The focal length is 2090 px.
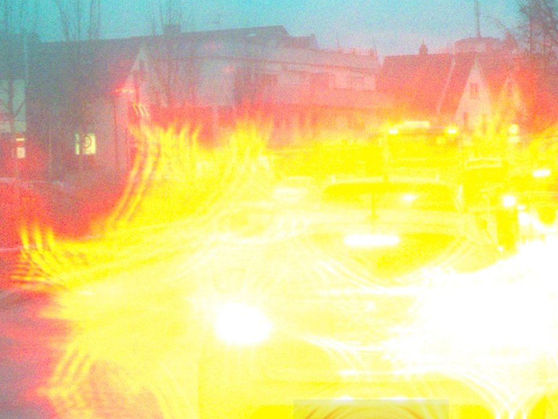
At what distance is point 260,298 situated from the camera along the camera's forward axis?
9959 millimetres

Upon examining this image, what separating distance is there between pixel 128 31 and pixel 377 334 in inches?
1300

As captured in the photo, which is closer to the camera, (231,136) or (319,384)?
(319,384)

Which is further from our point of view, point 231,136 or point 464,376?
point 231,136

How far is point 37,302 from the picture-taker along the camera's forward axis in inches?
1085

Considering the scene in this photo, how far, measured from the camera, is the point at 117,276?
33940 millimetres

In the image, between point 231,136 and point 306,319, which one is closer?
point 306,319

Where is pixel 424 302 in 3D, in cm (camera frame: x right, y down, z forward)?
(68, 43, 973)

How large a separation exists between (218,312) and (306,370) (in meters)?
0.49

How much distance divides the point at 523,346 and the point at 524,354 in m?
0.04

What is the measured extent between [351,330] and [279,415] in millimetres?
510

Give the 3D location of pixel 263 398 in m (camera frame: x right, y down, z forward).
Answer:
(-0.07, 0.87, 9.70)

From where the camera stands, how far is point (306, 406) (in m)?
9.60

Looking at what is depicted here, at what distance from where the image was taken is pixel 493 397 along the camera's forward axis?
9.60 metres

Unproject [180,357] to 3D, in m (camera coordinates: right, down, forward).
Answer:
(-0.46, 0.69, 9.76)

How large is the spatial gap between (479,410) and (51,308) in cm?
1721

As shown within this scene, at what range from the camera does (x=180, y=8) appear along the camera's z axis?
55.7 meters

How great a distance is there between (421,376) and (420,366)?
45mm

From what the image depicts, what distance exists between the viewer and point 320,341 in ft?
31.7

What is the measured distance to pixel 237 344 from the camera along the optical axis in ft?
32.5

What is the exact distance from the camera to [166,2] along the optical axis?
55.7 meters
